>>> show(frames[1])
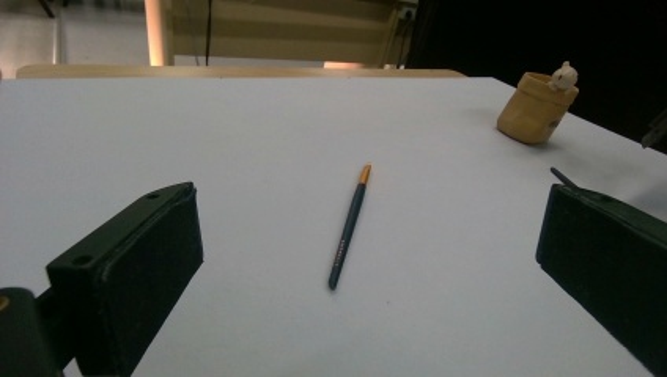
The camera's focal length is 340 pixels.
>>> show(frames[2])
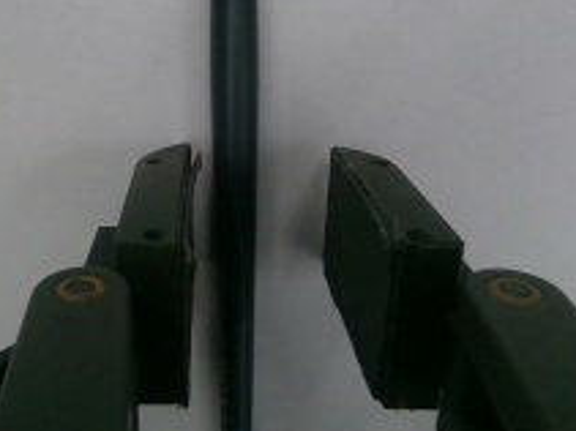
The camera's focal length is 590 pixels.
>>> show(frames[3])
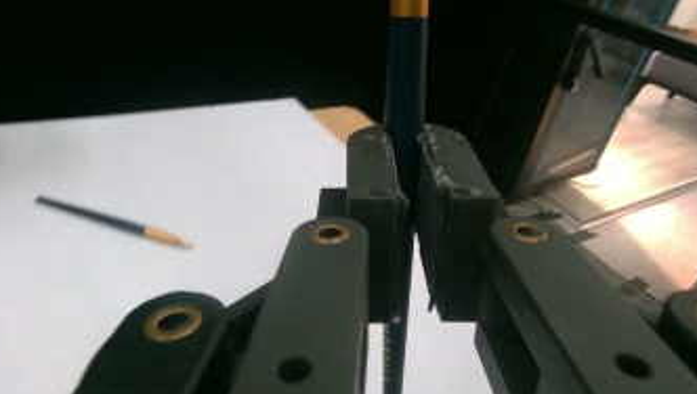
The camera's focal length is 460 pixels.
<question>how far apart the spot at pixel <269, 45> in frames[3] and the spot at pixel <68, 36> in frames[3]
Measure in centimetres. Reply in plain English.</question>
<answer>I get 45.9 centimetres.</answer>
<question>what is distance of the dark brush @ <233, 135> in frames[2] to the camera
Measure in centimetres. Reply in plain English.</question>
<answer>Around 10.2 centimetres.</answer>
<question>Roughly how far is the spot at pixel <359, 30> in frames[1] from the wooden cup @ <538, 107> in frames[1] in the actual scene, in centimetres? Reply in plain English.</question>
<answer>I'd say 158.3 centimetres.</answer>
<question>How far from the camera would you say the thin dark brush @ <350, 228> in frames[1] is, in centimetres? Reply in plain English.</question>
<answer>22.7 centimetres.</answer>
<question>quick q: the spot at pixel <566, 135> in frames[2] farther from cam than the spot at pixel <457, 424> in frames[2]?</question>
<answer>yes</answer>
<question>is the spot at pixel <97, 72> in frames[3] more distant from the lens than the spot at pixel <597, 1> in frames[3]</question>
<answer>no</answer>
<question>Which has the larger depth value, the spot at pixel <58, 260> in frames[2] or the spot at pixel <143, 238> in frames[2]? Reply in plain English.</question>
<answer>Looks like the spot at pixel <58, 260> in frames[2].</answer>
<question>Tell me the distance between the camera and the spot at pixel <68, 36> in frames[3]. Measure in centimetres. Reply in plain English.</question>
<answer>The spot at pixel <68, 36> in frames[3] sits about 89.2 centimetres away.</answer>
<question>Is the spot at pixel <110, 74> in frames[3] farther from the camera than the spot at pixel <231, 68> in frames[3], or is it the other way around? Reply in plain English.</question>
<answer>The spot at pixel <231, 68> in frames[3] is farther.</answer>
